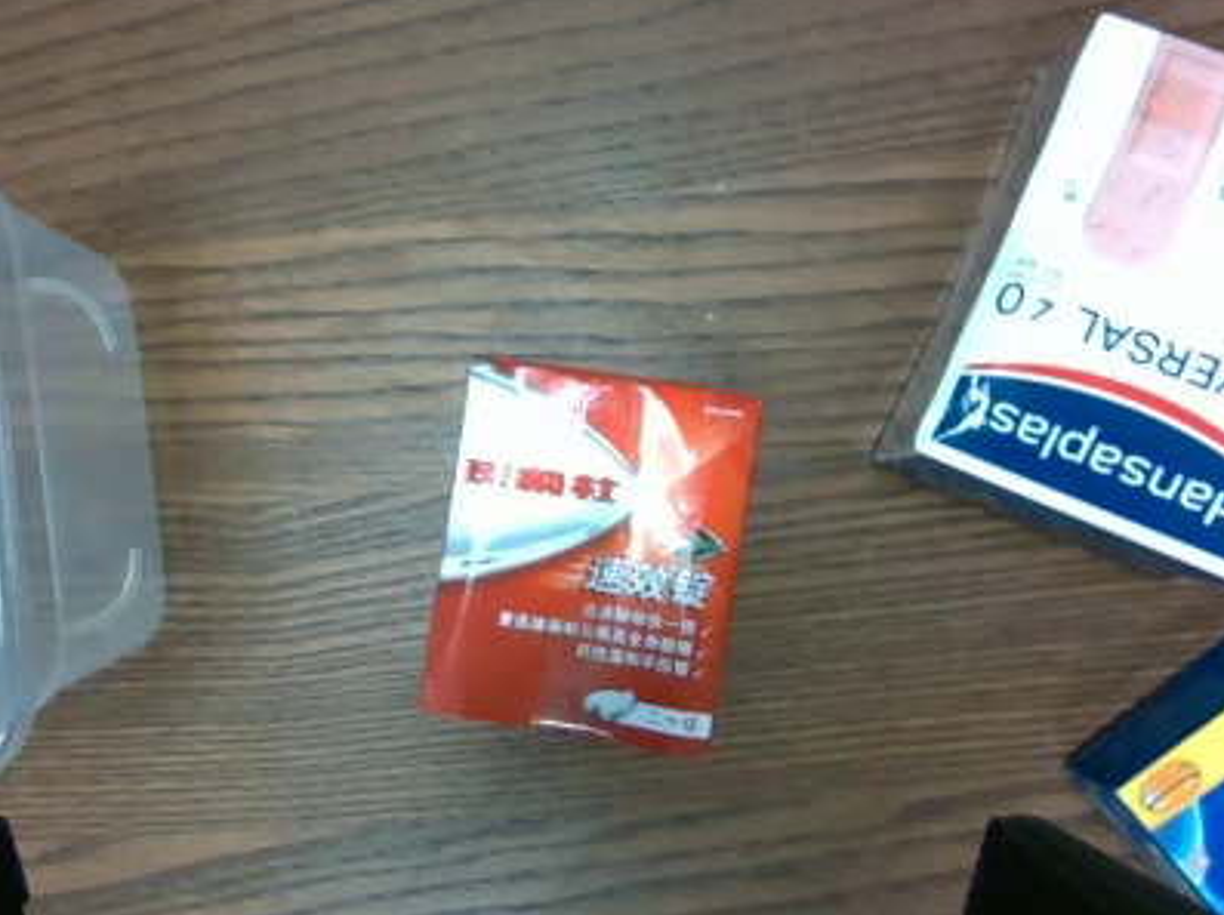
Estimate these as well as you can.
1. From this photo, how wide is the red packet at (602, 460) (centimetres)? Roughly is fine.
To grasp the red packet at (602, 460), the gripper must open about 7 centimetres.
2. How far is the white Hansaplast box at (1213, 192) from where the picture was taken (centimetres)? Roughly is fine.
From the viewpoint of this photo, the white Hansaplast box at (1213, 192) is 22 centimetres away.
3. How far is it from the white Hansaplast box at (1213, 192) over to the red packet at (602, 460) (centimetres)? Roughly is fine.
A string stretched from the white Hansaplast box at (1213, 192) to the red packet at (602, 460) would measure 15 centimetres.
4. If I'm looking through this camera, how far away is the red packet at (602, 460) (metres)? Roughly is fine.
Measured from the camera, the red packet at (602, 460) is 0.24 metres away.
